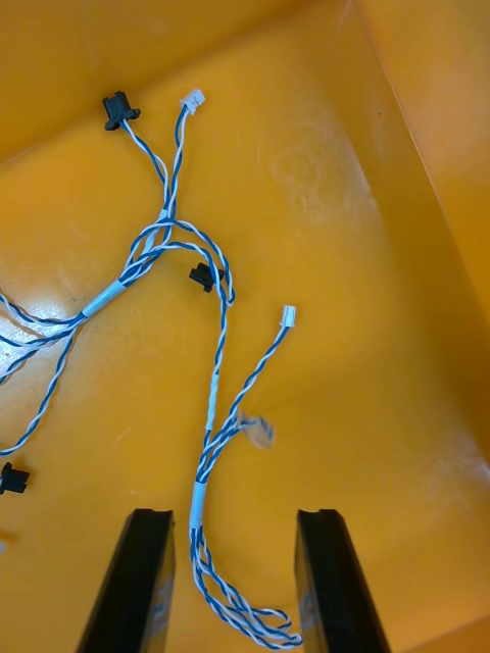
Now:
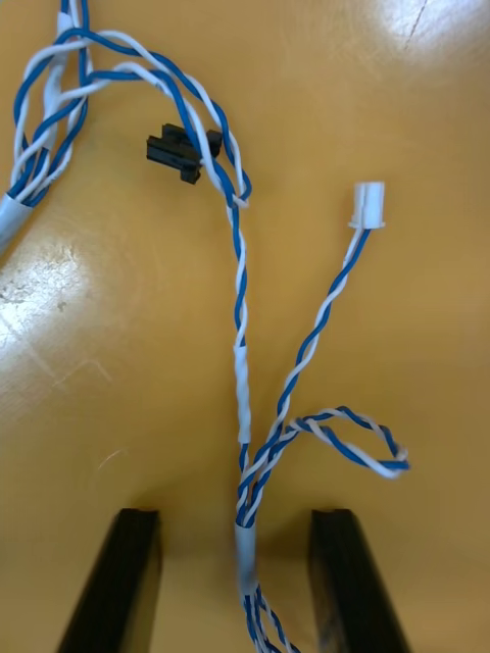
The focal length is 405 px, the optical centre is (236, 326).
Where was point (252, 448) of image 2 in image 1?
[212, 433]
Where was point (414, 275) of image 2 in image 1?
[308, 352]
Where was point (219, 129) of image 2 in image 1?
[224, 269]
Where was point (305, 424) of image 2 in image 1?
[243, 422]
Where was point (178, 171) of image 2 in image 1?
[203, 286]
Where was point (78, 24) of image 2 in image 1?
[169, 216]
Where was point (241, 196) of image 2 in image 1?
[229, 301]
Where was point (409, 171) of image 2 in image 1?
[309, 303]
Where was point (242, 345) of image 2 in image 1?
[216, 373]
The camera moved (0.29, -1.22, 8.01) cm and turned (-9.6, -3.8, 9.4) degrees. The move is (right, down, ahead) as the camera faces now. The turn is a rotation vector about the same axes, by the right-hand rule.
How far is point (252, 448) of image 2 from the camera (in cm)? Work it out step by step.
Match in image 1: (212, 433)
Lens distortion: small
Without the rotation = (212, 433) rotated by (9.6, 3.8, -9.4) degrees = (251, 363)
Shift in y = 363 - 448 = -85 px
Pixels from centre = 363 - 326 = 37 px
Depth = (focal length * move down - pixels from centre * move ahead) / shift = (405 * (-1.22) - 37 * 8.01) / (-85) = (-494.1 - 296.37) / (-85) = -790.47 / (-85) = 9.3 cm
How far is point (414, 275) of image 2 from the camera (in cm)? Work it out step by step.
Match in image 1: (308, 352)
Lens distortion: small
Without the rotation = (308, 352) rotated by (9.6, 3.8, -9.4) degrees = (334, 269)
Shift in x = 334 - 414 = -80 px
Pixels from centre = 334 - 236 = 98 px
Depth = (focal length * move right - pixels from centre * move ahead) / shift = (405 * 0.29 - 98 * 8.01) / (-80) = (117.45 - 784.98) / (-80) = -667.53 / (-80) = 8.3 cm
